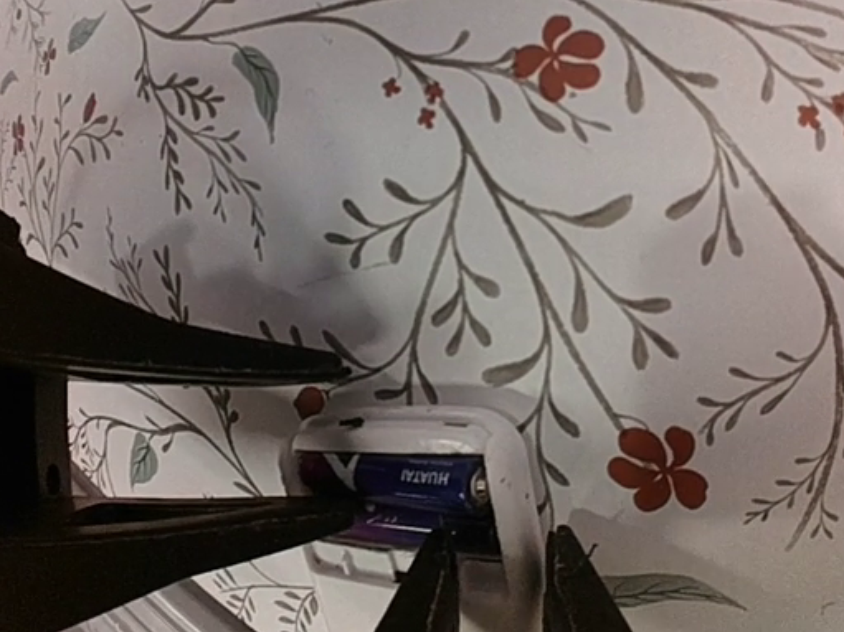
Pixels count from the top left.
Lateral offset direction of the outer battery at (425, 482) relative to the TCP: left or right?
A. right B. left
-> B. left
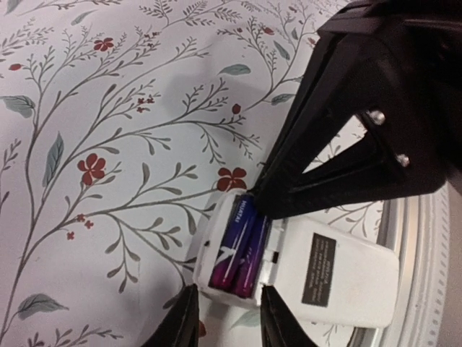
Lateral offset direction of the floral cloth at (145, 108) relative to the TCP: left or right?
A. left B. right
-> A. left
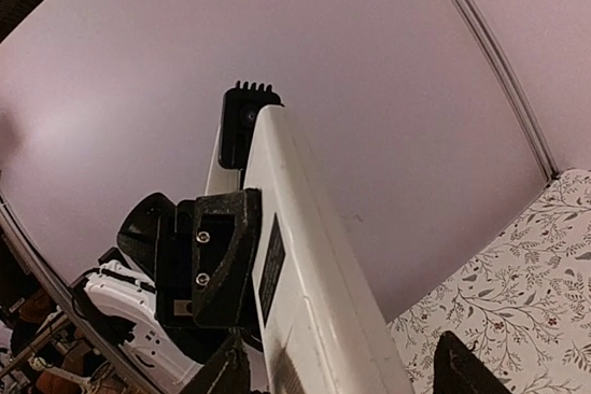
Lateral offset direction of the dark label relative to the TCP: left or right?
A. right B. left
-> B. left
